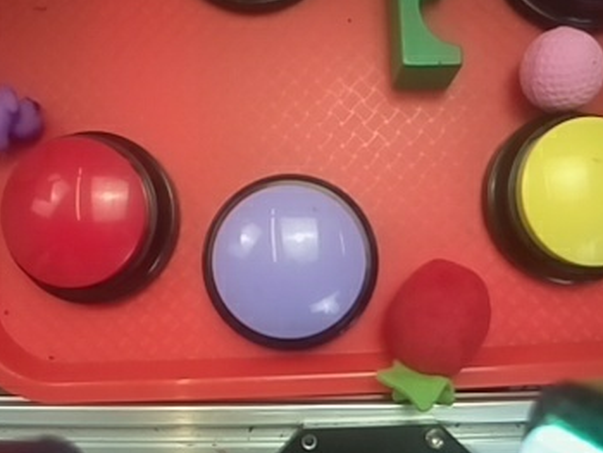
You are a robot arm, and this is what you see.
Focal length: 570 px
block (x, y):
x=424, y=16
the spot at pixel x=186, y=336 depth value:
0.292 m.
